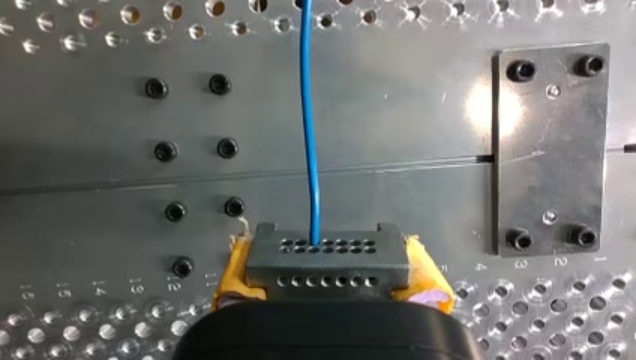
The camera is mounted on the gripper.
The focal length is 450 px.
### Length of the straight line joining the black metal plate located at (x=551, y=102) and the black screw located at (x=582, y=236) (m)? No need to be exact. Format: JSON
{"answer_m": 0.07}

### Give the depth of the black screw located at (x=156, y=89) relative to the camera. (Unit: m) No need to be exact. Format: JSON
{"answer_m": 0.22}

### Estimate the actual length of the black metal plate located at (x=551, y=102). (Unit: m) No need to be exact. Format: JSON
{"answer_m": 0.10}

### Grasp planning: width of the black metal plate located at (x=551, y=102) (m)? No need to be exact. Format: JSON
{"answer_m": 0.05}

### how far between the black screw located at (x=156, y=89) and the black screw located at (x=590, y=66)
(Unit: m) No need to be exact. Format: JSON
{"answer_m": 0.20}

